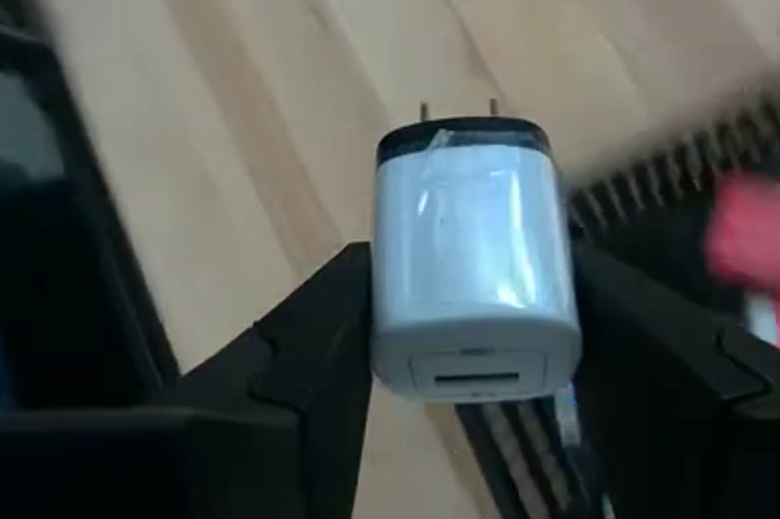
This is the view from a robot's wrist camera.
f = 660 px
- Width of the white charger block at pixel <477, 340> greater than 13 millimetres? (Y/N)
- Y
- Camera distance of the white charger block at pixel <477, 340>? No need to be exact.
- Approximately 9 centimetres
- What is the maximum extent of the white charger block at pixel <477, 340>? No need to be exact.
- Approximately 4 centimetres
